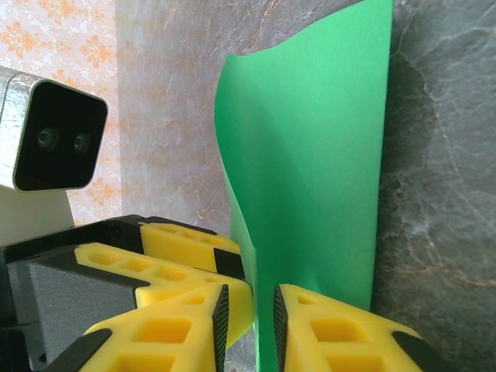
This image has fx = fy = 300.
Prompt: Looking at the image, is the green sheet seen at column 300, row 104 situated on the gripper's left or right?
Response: right

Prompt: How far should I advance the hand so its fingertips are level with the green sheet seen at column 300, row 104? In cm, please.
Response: 3.1 cm

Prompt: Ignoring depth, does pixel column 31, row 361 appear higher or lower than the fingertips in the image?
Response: lower

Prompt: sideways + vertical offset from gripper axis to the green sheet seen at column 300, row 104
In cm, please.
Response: right by 1.6 cm; up by 5.3 cm

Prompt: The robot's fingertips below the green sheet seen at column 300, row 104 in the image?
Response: yes

